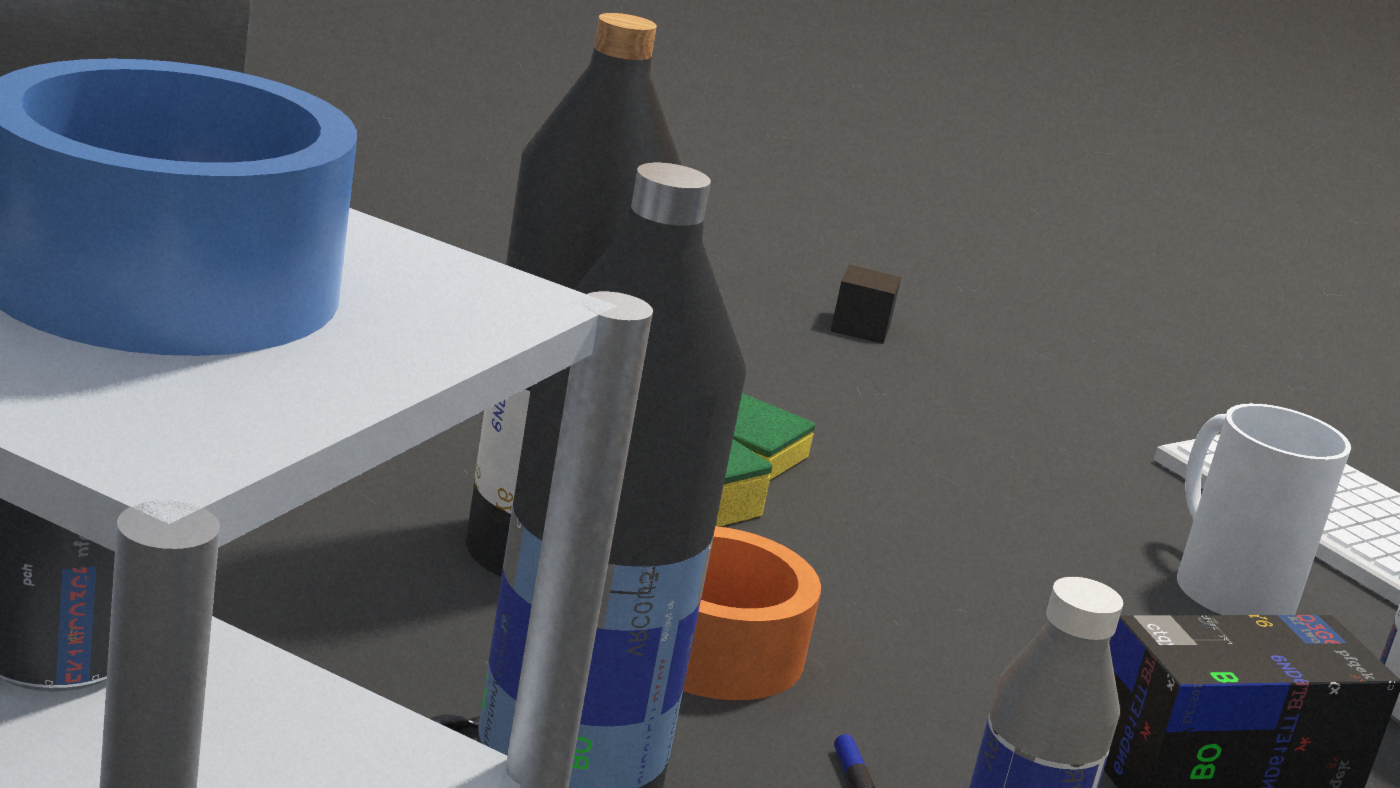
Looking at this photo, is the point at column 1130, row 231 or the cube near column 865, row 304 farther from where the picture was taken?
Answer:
the point at column 1130, row 231
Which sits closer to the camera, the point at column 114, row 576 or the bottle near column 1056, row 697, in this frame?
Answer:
the point at column 114, row 576
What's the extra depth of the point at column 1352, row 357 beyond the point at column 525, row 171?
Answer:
0.66 metres
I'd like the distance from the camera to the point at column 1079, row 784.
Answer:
0.87 metres
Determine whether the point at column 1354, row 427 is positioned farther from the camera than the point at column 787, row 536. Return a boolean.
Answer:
true
